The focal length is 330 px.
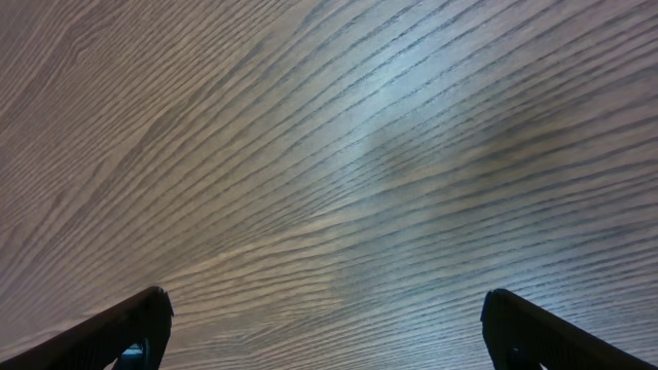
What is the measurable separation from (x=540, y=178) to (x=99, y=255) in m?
0.384

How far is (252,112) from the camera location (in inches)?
9.20

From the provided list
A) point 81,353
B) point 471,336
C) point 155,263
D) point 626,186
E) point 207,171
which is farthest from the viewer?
point 155,263

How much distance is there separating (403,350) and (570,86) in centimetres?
19.7

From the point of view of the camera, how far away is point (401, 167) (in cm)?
20.8

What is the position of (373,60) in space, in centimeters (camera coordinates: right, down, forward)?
(2.8, -7.3, 19.7)

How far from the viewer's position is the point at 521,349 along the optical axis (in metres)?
0.079

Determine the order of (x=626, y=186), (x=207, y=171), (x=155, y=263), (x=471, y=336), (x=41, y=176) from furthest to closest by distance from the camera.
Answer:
(x=41, y=176)
(x=155, y=263)
(x=207, y=171)
(x=471, y=336)
(x=626, y=186)

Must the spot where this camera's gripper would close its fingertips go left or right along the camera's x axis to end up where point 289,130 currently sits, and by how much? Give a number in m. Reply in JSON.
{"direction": "left", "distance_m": 0.025}

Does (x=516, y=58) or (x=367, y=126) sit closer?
(x=516, y=58)

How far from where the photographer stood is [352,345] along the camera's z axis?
254 millimetres

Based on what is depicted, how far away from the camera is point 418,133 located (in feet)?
0.653

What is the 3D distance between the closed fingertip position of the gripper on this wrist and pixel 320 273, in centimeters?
15.6

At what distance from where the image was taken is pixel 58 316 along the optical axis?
0.385 meters

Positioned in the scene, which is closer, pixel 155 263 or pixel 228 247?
pixel 228 247

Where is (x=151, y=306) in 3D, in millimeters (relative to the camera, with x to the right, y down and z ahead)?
(-45, 32, 85)

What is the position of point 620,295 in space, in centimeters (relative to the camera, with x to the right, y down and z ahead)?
(16.4, 6.2, 18.4)

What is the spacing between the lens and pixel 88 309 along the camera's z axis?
36.2cm

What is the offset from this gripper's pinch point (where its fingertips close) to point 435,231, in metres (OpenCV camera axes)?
(0.069, -0.004, 0.116)

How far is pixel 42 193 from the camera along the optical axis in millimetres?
338

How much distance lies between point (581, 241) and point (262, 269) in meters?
0.212

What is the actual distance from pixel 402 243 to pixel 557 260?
88 mm

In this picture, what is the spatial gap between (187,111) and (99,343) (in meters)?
0.214

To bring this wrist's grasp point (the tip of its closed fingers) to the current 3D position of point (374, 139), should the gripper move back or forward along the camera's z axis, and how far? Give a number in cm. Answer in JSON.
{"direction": "forward", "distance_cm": 11.4}

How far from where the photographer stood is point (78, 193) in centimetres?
32.0

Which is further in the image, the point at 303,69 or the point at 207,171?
the point at 207,171

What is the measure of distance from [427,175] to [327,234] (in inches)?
3.18
